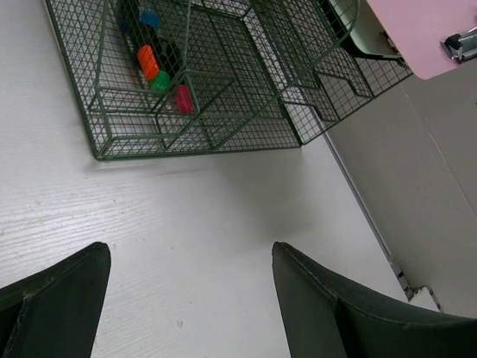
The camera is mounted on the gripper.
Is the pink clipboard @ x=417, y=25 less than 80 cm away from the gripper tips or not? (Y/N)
Y
